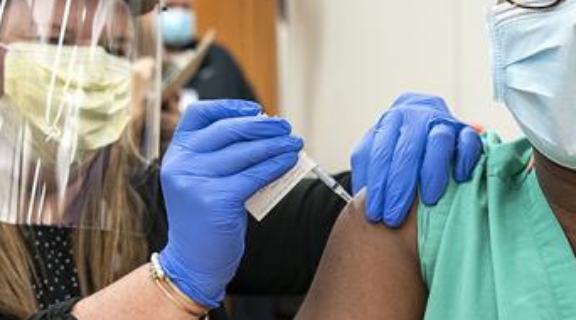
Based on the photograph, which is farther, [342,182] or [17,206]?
[342,182]

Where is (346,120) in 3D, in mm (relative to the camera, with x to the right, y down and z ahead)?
(294, -198, 5749)

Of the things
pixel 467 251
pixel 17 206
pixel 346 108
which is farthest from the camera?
pixel 346 108

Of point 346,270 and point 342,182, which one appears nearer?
point 346,270

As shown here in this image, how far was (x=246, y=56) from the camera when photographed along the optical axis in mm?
5781

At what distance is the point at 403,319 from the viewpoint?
1.08 metres

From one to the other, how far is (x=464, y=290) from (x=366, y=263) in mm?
102

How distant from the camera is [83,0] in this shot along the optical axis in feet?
4.45

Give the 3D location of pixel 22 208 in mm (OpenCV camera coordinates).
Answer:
(-293, 54, 1295)

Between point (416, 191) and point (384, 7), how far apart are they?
448 centimetres

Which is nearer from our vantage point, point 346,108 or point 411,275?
point 411,275

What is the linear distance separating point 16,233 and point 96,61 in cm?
24

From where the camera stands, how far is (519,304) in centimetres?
103

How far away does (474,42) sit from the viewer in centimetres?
521

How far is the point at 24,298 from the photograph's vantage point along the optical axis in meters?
1.39

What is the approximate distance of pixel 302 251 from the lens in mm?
1575

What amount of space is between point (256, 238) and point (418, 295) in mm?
501

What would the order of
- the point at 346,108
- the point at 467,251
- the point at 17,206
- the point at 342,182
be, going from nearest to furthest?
the point at 467,251 < the point at 17,206 < the point at 342,182 < the point at 346,108

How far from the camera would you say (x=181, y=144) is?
47.8 inches

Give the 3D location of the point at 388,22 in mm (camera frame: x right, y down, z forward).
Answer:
(486, -661, 5540)

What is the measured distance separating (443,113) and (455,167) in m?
0.12

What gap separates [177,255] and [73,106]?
245mm

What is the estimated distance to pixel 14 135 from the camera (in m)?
1.30
